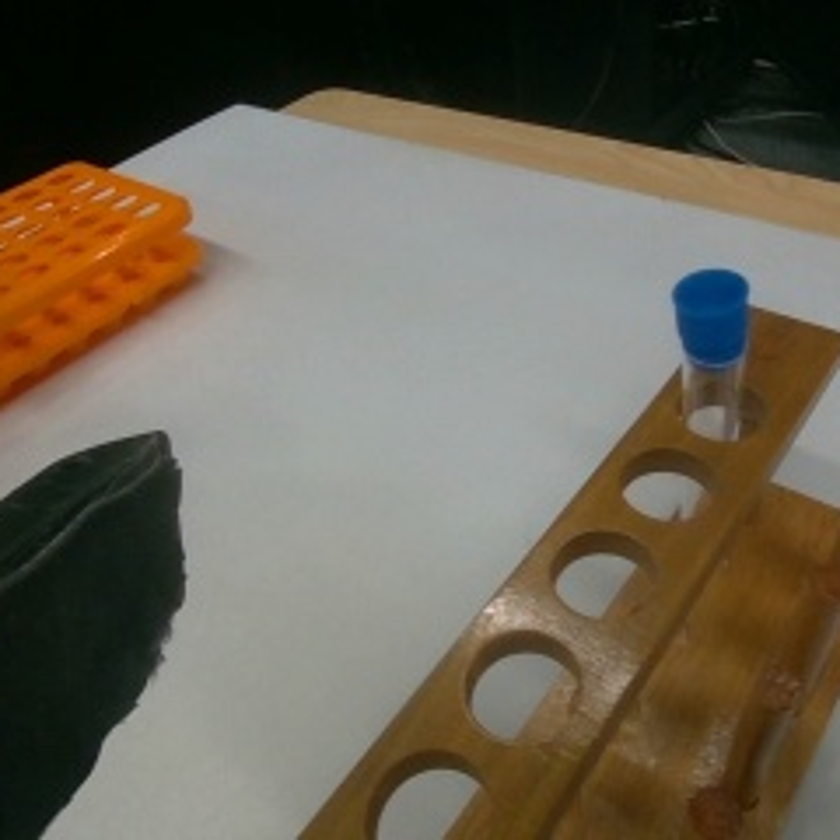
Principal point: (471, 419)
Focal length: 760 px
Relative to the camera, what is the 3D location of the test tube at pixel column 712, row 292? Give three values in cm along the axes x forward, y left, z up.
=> [16.5, -5.2, 2.7]
